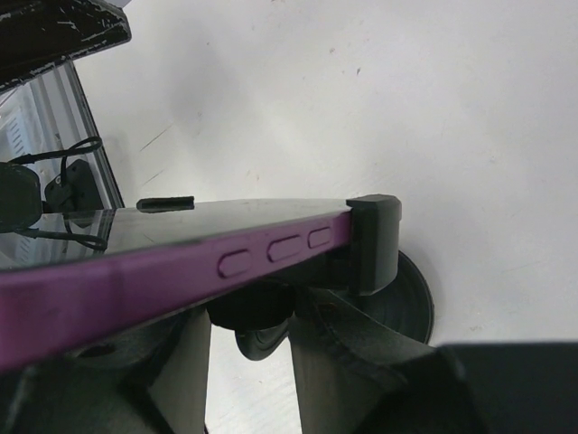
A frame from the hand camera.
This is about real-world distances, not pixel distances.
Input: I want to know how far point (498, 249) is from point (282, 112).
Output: 21.1 cm
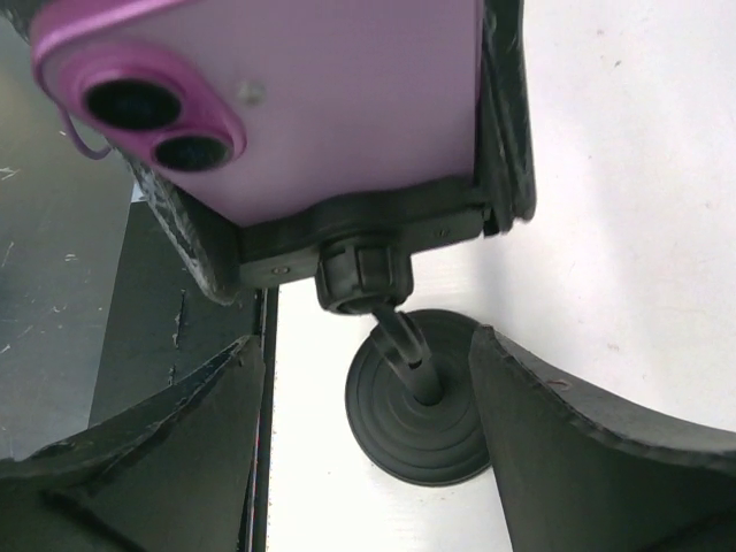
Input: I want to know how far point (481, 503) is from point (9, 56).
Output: 66.0 cm
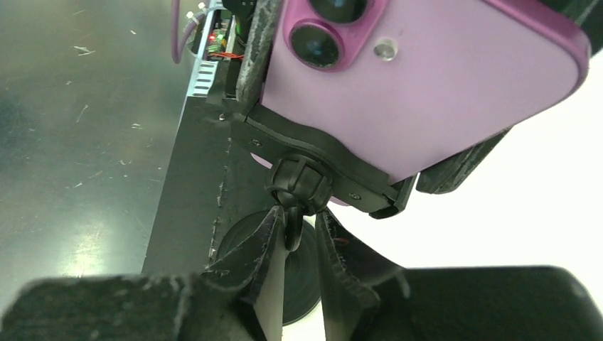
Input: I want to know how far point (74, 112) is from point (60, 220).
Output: 13.3 cm
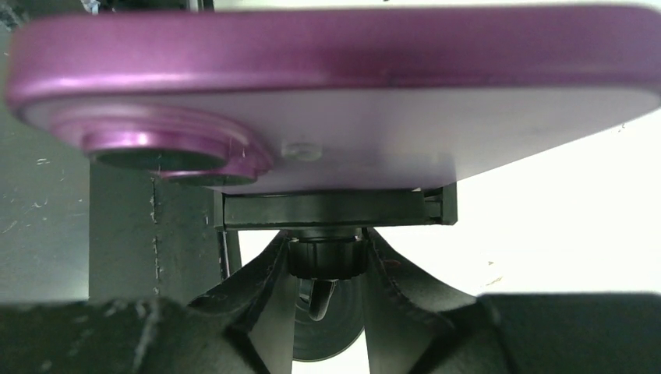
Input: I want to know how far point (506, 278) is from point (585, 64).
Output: 31.9 cm
